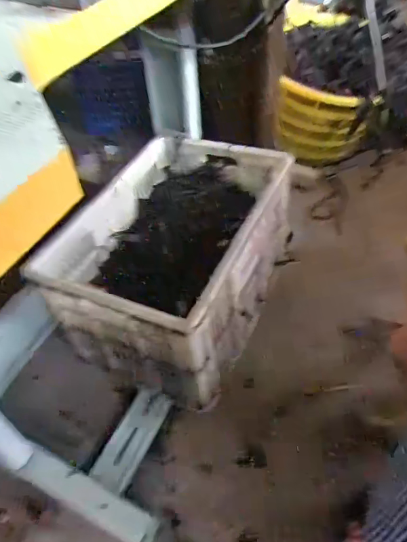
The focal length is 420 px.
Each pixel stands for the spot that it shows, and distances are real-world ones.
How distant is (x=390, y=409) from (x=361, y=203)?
77.2cm

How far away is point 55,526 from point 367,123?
4.490ft

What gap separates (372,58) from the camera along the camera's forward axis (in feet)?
4.12

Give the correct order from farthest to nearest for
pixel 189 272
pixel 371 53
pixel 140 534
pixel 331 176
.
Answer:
pixel 331 176
pixel 371 53
pixel 189 272
pixel 140 534

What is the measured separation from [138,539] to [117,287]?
504mm

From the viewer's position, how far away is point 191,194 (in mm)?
979

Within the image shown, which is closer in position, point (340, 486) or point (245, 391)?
point (340, 486)

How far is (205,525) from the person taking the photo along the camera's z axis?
2.467ft

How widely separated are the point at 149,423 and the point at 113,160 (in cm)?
64.6

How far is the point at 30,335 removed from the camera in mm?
880

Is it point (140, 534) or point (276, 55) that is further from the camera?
point (276, 55)

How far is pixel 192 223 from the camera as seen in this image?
3.203 ft

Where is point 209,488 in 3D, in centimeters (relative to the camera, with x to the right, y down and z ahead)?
(1.1, 42.1, 80.1)

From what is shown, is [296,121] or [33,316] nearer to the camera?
[33,316]

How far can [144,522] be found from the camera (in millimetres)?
734

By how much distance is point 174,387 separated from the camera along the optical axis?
0.91 m

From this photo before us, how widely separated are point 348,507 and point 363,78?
1.22 m

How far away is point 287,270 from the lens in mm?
1074

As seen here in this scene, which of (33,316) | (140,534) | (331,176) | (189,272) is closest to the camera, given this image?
(140,534)

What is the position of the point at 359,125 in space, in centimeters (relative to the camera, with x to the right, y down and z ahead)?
(50.4, -46.9, 133.8)

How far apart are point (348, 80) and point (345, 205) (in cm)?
38.9

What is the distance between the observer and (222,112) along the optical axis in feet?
3.58

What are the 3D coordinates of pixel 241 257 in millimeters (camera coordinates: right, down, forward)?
(90, -31, 972)
